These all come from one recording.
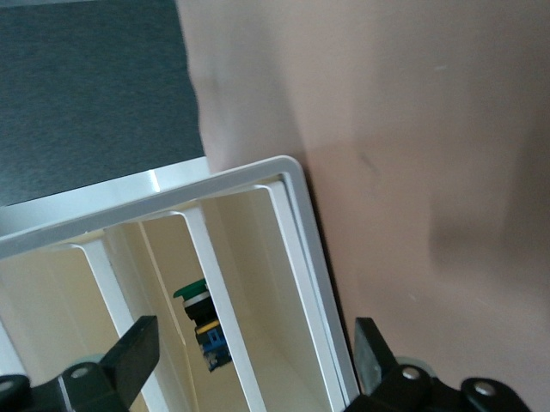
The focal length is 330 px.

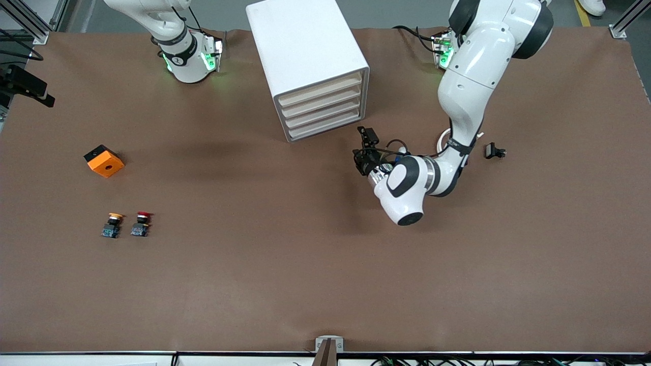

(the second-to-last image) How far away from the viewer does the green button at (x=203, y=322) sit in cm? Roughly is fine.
30 centimetres
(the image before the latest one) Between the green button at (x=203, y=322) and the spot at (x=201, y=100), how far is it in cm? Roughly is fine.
38 centimetres
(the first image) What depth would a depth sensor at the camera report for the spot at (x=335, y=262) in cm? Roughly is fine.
26 centimetres
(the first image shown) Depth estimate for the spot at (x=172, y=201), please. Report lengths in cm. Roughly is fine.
22 centimetres
